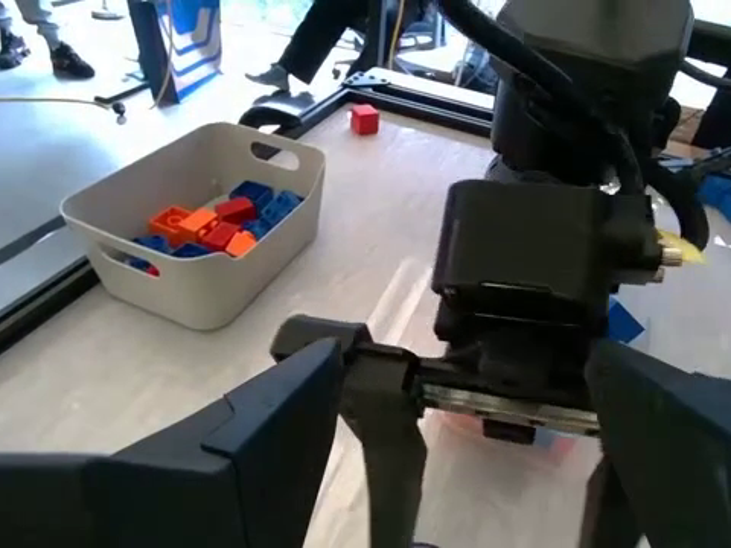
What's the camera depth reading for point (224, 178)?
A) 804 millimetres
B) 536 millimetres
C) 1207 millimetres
B
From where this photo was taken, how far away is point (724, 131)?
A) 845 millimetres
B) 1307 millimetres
A
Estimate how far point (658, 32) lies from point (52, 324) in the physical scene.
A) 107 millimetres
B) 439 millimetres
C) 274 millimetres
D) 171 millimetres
B
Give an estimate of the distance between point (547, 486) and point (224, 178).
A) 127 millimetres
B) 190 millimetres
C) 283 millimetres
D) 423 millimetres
D
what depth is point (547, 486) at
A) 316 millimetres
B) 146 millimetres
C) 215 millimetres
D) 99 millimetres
A
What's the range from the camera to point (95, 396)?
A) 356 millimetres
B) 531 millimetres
A
